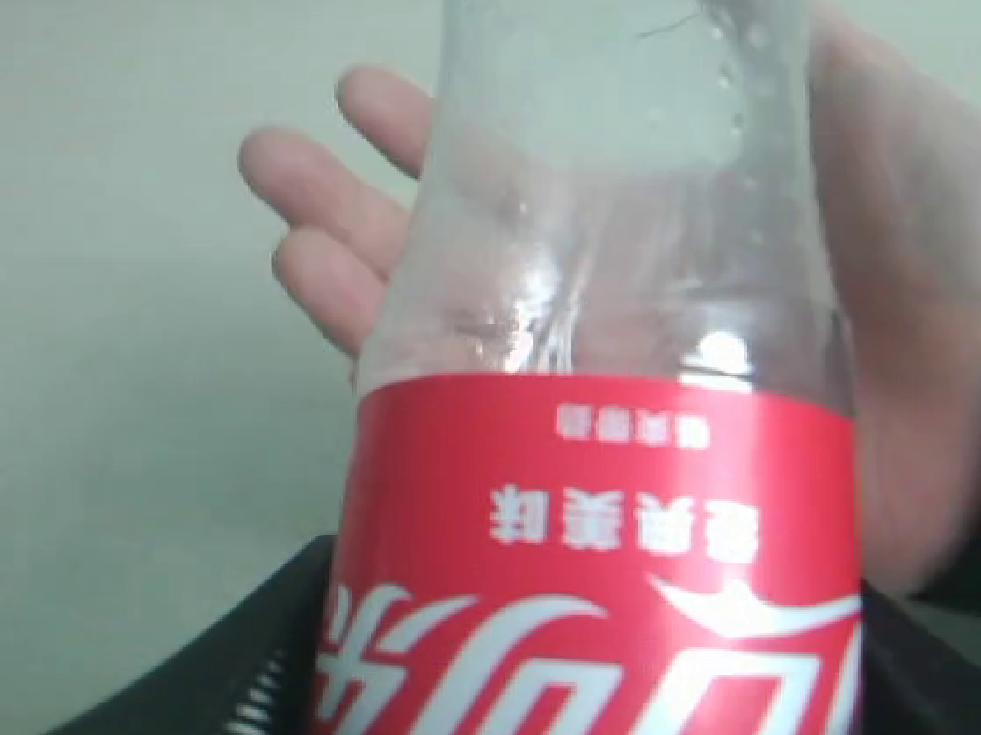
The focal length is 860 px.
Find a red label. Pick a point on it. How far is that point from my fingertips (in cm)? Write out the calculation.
Where the fingertips would meet: at (571, 602), depth: about 12.0 cm
Red label: at (591, 614), depth: about 7.3 cm
Forward = object depth - fingertip depth = 7.3 - 12.0 = -4.7 cm
Right of the fingertips: about 0.1 cm
Down from the fingertips: about -1.2 cm
Distance = sqrt(forward^2 + right^2 + down^2) = sqrt((-4.7)^2 + 0.1^2 + (-1.2)^2) = 4.9 cm
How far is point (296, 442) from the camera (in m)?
0.301
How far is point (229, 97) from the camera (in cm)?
38.7
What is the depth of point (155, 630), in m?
0.279
